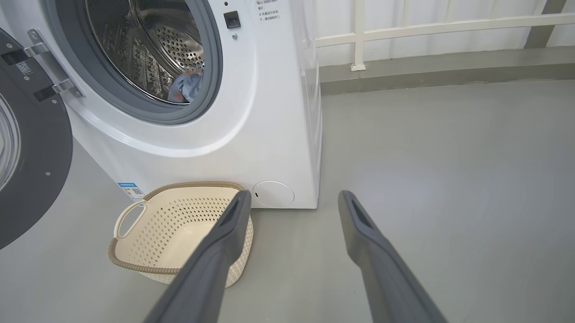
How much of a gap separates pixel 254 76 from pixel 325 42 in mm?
827

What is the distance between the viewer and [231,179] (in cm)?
52.4

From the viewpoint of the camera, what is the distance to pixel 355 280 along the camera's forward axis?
0.422 m

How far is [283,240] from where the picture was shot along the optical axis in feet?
1.720

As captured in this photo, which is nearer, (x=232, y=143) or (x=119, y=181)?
(x=232, y=143)

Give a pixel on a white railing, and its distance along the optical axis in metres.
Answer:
[426,27], 0.990 metres

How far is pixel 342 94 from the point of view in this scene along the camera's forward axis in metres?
1.098

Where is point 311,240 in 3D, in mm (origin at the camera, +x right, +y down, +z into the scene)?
(54, 182, 508)

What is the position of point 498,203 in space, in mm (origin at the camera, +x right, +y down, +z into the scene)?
(481, 95, 486)

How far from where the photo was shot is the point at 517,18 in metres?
0.898

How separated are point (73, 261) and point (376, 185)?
86.5 cm

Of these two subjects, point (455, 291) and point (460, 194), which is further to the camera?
point (460, 194)

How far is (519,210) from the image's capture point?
0.464 meters

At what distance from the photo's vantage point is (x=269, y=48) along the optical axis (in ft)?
1.071

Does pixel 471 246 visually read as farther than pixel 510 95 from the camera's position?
No

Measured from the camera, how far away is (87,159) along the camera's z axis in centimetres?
100.9

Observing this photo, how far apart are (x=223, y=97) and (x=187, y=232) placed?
1.299 ft

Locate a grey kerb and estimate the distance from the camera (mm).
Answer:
(449, 67), 990 mm

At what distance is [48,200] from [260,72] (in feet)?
1.595
